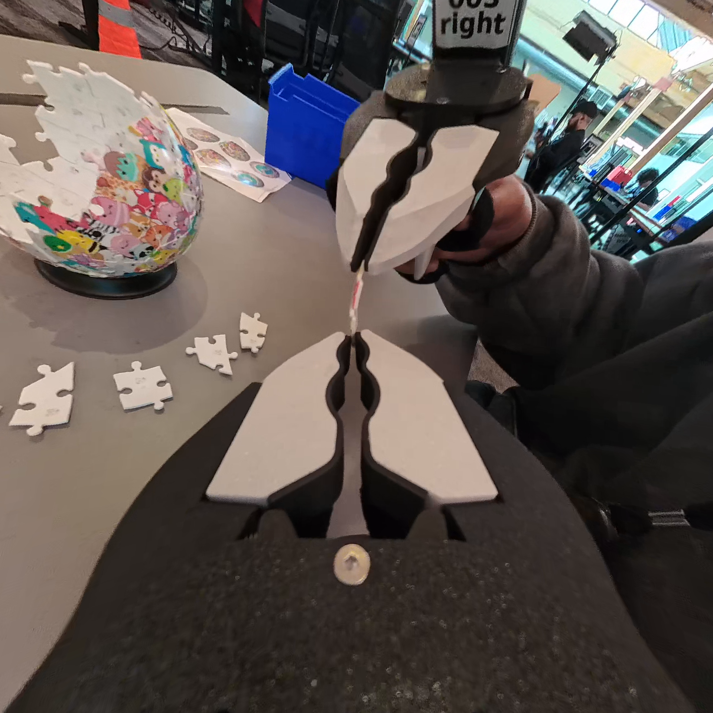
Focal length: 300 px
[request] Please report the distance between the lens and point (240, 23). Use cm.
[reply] 208.8 cm
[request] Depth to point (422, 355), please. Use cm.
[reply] 34.5 cm
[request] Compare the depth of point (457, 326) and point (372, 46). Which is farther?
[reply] Point (372, 46)
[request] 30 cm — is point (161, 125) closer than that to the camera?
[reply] Yes
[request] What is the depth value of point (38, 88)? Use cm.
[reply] 35.7 cm
